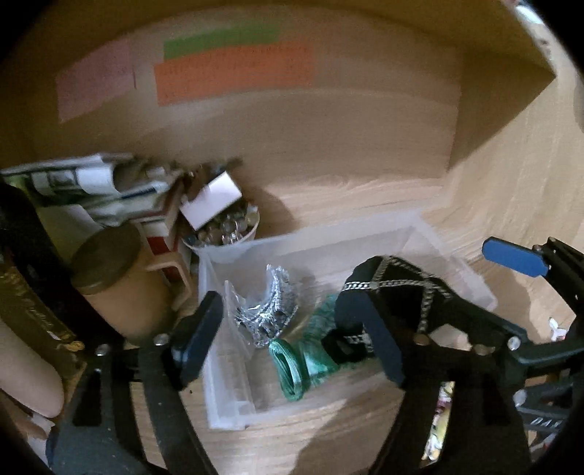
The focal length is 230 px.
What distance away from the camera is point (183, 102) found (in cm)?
22.1

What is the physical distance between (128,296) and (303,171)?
0.914 feet

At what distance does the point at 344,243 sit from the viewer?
0.247m

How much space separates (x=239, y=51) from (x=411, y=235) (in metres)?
0.316

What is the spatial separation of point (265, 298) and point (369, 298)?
0.384ft

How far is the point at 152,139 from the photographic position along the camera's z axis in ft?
0.777

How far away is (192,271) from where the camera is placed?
10.77 inches

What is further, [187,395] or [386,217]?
[386,217]

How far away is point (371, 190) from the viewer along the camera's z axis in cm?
37.4

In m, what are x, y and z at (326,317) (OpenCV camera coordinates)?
(0.033, 0.075, 0.196)

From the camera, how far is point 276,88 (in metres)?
0.240

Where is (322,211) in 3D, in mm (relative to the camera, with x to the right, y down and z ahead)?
(54, -43, 376)

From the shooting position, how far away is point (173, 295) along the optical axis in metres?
0.223

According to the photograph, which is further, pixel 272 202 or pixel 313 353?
pixel 272 202

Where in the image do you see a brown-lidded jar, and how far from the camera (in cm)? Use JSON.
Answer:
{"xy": [105, 256], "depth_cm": 14.8}

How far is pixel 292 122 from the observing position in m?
0.275

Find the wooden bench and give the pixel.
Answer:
(328, 430)

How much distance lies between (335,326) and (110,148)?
35.8cm

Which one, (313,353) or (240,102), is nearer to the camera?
(313,353)
